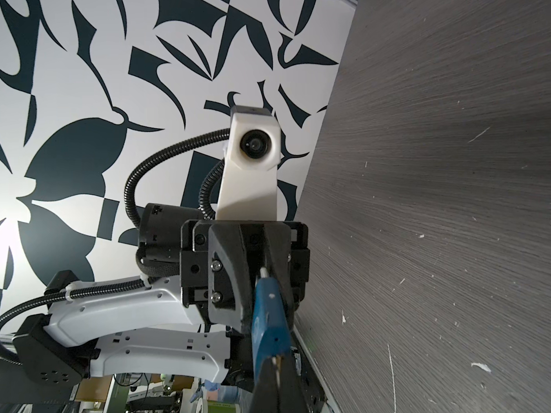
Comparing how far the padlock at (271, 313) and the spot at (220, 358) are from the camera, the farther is the spot at (220, 358).
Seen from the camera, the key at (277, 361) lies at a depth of 4 in.
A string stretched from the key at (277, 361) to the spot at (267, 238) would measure 4 in.
